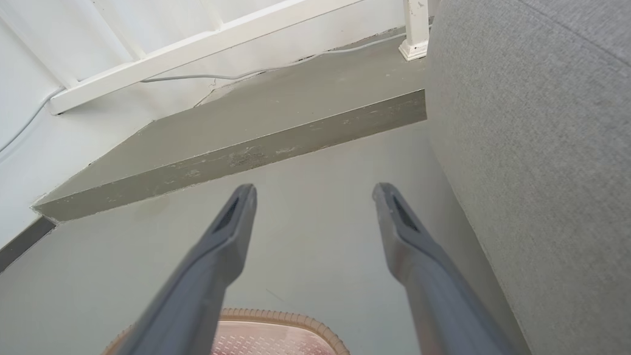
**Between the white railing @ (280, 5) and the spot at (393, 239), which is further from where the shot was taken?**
white railing @ (280, 5)

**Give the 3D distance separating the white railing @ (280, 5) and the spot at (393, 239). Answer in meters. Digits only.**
0.607

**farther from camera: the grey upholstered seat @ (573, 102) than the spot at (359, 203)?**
no

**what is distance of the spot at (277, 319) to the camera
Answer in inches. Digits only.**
11.3

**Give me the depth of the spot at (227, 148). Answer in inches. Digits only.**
24.7

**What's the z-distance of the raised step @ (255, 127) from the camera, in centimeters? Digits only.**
64.2

